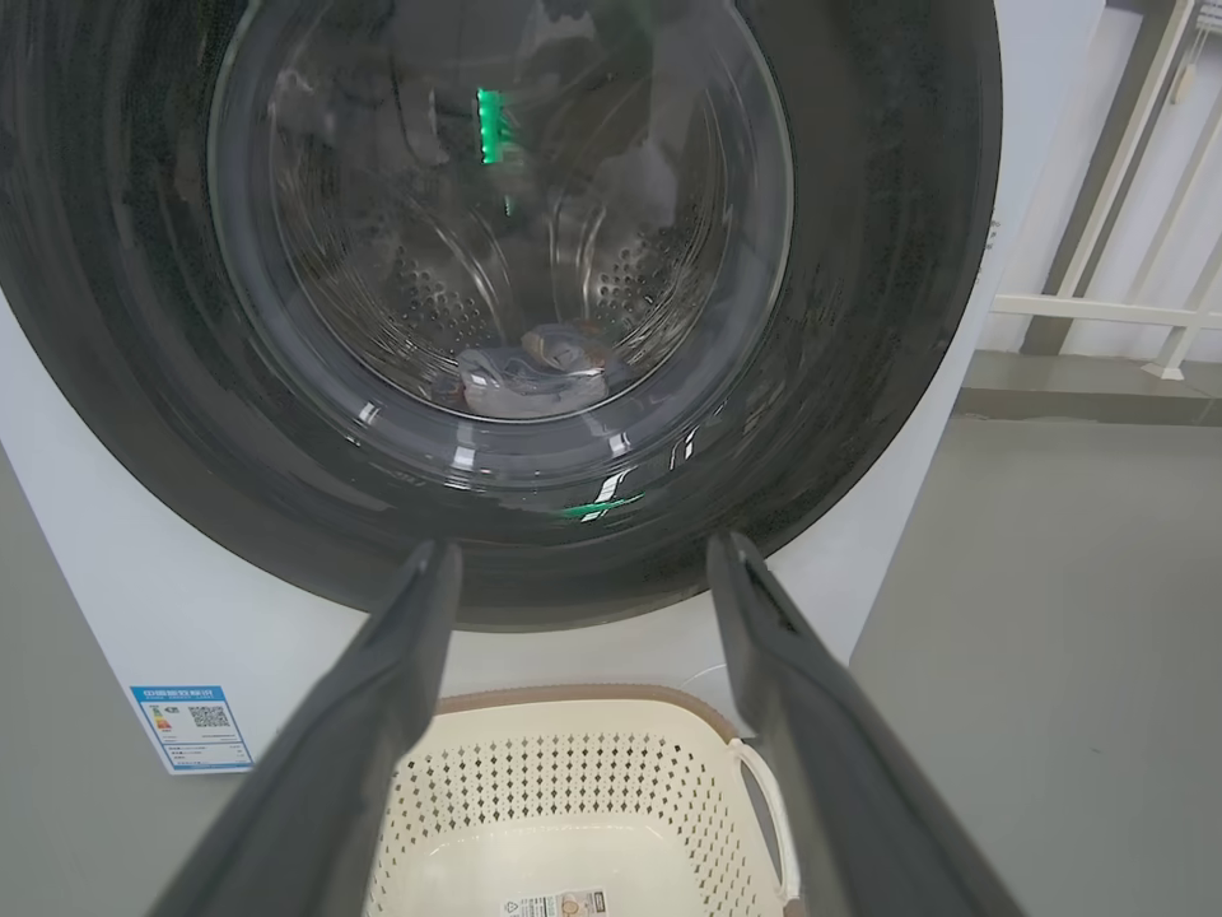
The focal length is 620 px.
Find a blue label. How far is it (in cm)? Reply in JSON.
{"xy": [190, 727], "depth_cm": 47.4}
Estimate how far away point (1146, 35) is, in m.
1.041
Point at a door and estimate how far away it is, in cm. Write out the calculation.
Location: (84, 319)
Edges: (14, 313), (960, 313)
Size in the image = 960 - 14 = 946 px
True size ≈ 46.0 cm
Depth = focal length · true size / size in the image = 620 · 46.0 / 946 = 30.1 cm
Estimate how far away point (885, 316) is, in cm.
32.9
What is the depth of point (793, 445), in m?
0.367
